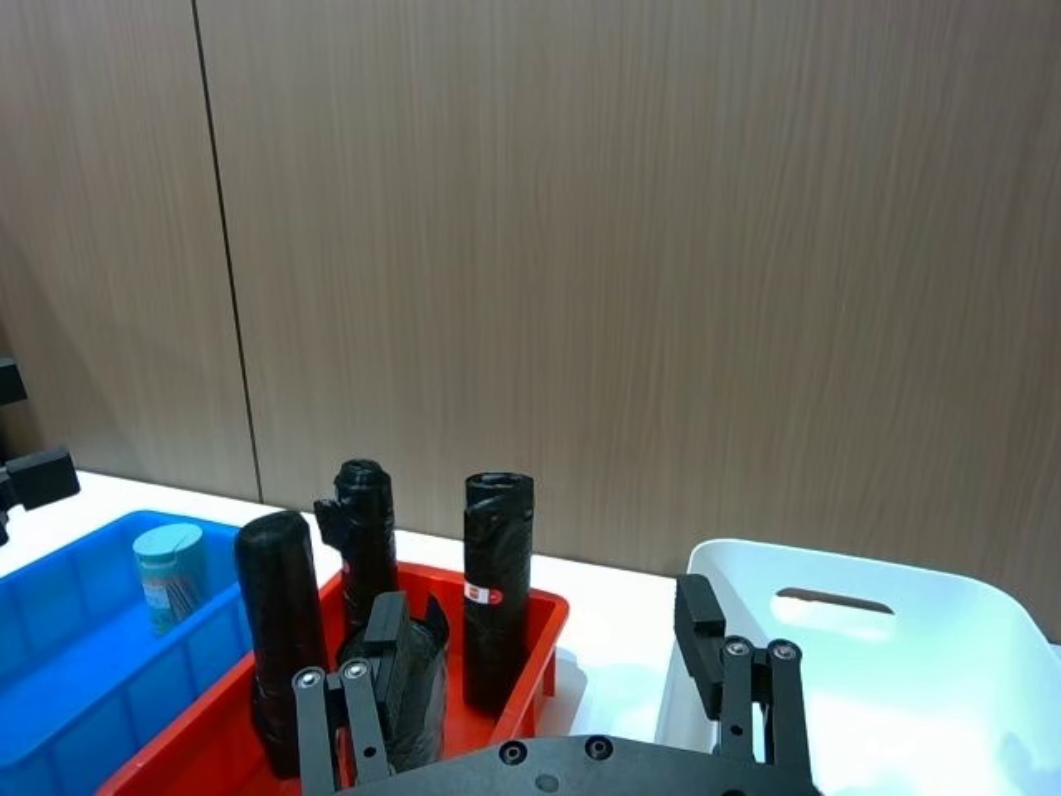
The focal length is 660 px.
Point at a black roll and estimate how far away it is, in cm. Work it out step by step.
Location: (499, 509)
Opposite edges: (465, 592), (528, 592)
Span in pixels = 528 - 465 = 63 px
Real span ≈ 4.1 cm
Distance = focal length × real span / span in pixels = 660 × 4.1 / 63 = 43.0 cm
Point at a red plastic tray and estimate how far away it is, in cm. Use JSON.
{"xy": [208, 753], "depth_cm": 36.1}
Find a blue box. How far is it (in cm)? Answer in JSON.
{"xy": [63, 650], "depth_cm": 49.7}
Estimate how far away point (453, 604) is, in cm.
48.0
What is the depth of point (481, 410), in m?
0.622
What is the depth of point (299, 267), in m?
0.638
